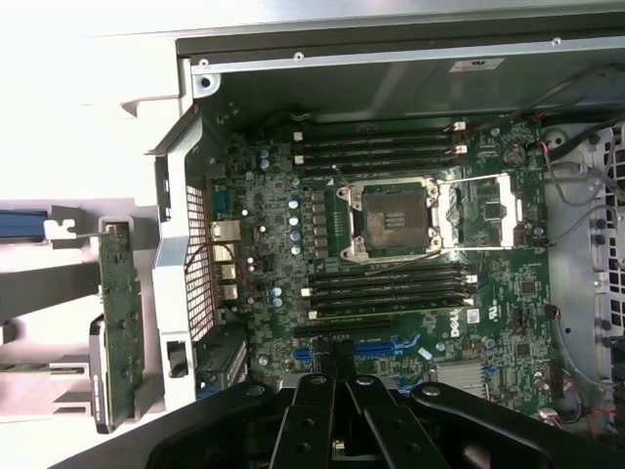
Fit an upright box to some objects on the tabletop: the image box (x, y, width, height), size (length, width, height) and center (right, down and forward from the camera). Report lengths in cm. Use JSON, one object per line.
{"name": "green circuit board card", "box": [90, 223, 55, 210], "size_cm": [16.2, 2.0, 7.7], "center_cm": [-15.9, 7.2, 32.5]}

